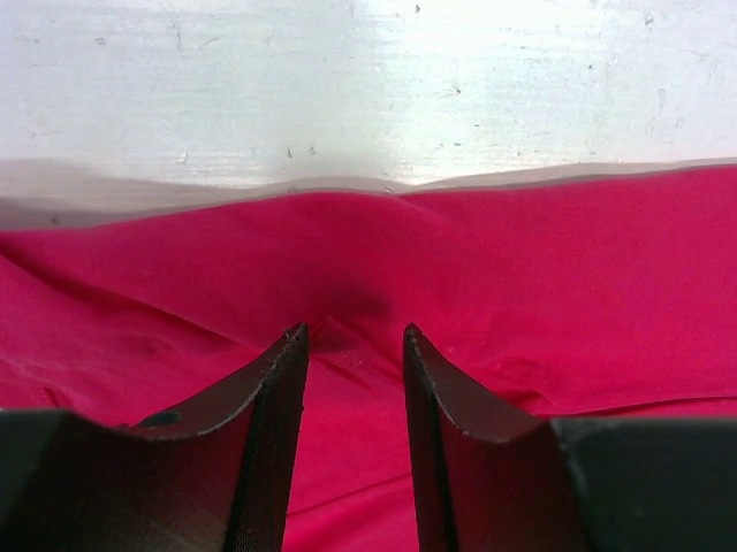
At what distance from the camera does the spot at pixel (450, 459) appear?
2.6 in
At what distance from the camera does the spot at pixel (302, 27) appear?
5.3 in
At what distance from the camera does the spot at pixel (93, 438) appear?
1.6 in
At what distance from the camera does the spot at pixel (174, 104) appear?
5.6 in
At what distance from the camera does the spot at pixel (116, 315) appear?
5.5 in
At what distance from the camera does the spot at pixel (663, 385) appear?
8.2 in
